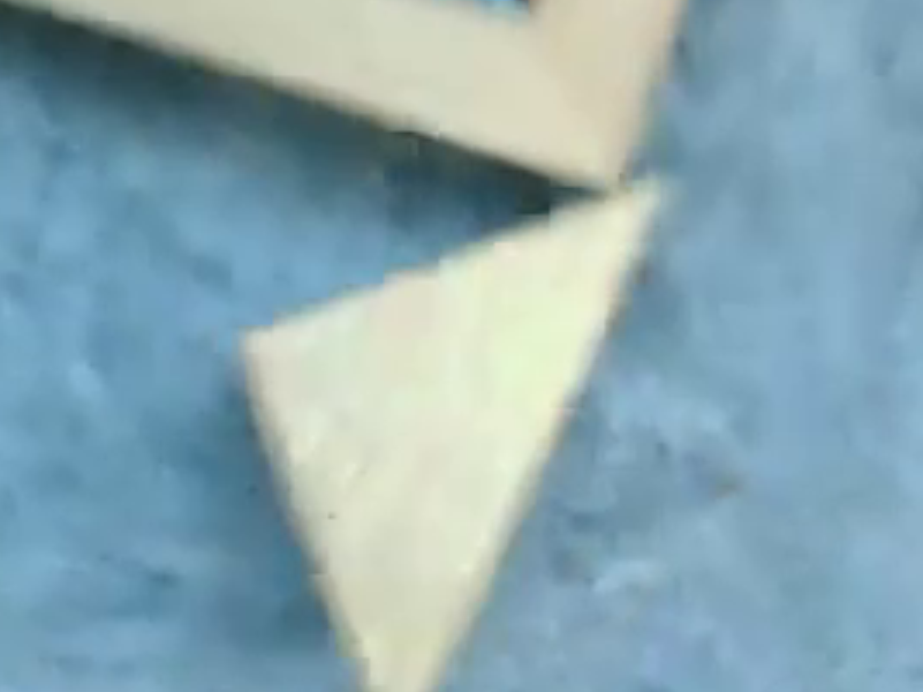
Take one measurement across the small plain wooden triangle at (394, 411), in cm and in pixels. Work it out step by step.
True span ≈ 2.3 cm
Edge pixels: (242, 343), (538, 477)
Apparent span = √((538 − 242)² + (477 − 343)²) = 325 px
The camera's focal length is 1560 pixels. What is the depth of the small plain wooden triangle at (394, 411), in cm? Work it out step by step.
Distance from the camera = focal length × true span / apparent span = 1560 × 2.3 / 325 = 11.0 cm
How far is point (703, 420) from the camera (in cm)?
12.4
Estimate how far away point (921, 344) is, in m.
0.121
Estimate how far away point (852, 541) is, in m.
0.127
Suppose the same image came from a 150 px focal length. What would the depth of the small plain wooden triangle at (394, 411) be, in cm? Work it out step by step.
Distance from the camera = focal length × true span / apparent span = 150 × 2.3 / 325 = 1.1 cm
